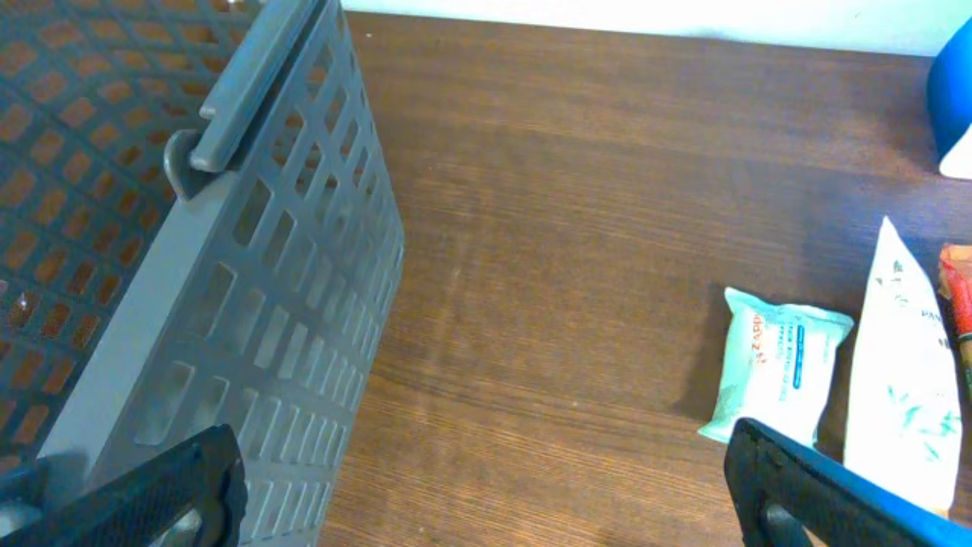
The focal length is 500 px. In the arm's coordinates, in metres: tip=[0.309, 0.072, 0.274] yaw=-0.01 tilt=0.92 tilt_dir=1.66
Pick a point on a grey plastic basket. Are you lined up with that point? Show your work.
Grey plastic basket: at (245, 316)
Spot straight below the gripper: (532, 498)
Gap right in the picture ≈ -0.099 m
Gap up in the picture ≈ 0.055 m
Picture right, in the arm's axes = (cos(yaw), sin(yaw)) = (cos(-0.01), sin(-0.01)) = (1.000, -0.010)
Picture up, in the arm's axes = (-sin(yaw), cos(yaw)) = (0.010, 1.000)
Move = gap right * picture right + gap up * picture up = -0.099 * (1.000, -0.010) + 0.055 * (0.010, 1.000) = (-0.098, 0.056) m
Goal = tip + move = (0.309, 0.072) + (-0.098, 0.056) = (0.211, 0.128) m
Length of the move = sqrt((-0.098)^2 + 0.056^2) = 0.113 m
Lined up (within 0.02 m)? 0.113 >= 0.02, so no
